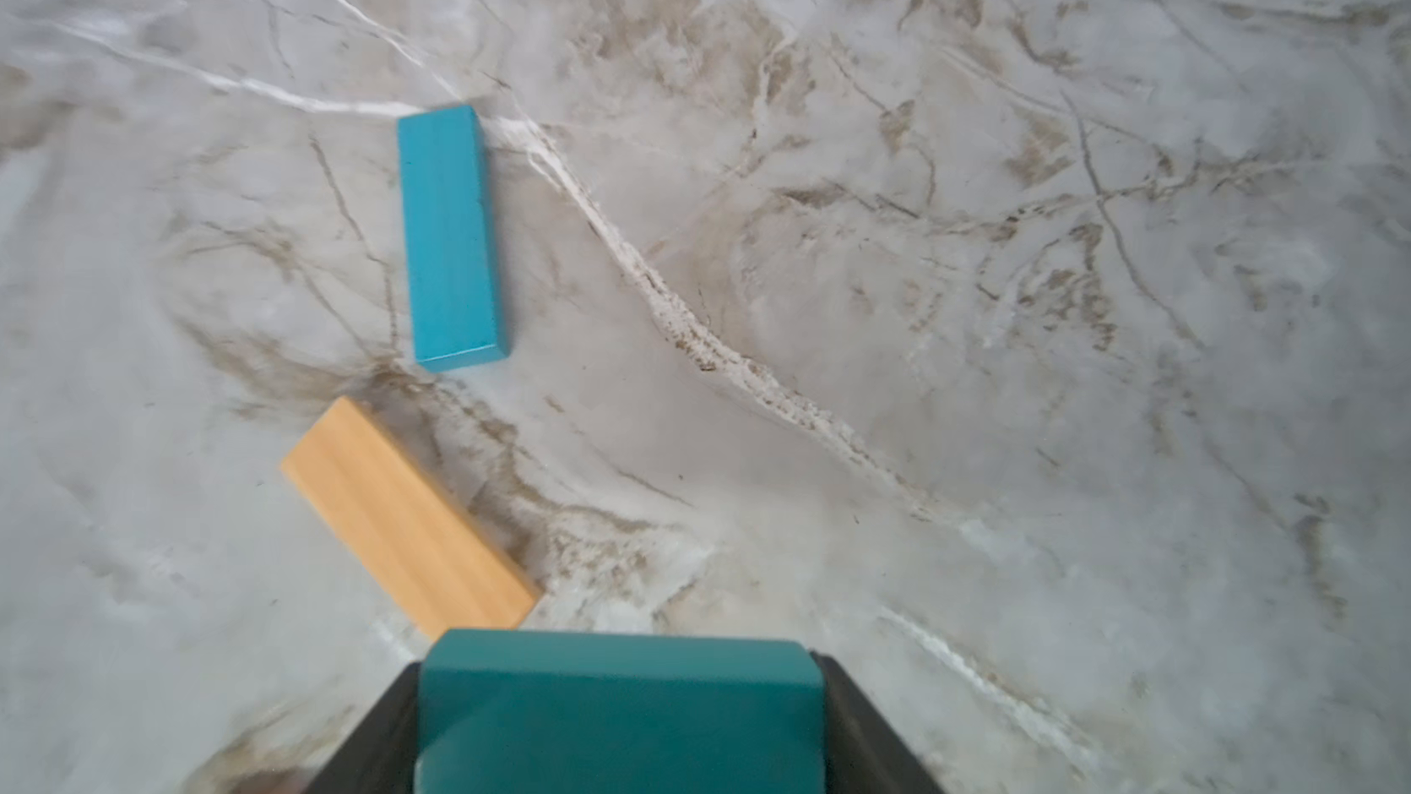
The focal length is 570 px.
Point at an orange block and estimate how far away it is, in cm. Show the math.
Location: (455, 582)
Opposite edges: (368, 569), (446, 494)
Size in pixels = √((446 - 368)² + (569 - 494)²) = 108 px
Actual size ≈ 3.1 cm
Depth = focal length × actual size / size in pixels = 570 × 3.1 / 108 = 16.4 cm
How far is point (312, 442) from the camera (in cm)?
18.3
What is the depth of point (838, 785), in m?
0.080
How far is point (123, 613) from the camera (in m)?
0.188
